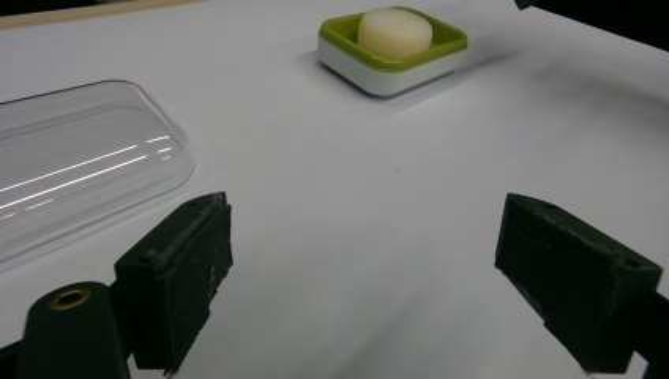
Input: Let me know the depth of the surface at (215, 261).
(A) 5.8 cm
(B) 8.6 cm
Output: (B) 8.6 cm
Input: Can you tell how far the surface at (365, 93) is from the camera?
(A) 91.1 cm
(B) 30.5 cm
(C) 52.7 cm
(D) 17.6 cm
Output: (B) 30.5 cm
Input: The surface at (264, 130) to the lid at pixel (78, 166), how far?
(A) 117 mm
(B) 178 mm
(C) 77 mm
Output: (A) 117 mm
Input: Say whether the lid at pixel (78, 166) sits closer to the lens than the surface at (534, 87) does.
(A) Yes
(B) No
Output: (A) Yes
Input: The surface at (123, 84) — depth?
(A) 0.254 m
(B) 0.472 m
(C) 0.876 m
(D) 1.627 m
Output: (A) 0.254 m
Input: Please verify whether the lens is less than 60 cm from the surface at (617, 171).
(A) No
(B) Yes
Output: (B) Yes
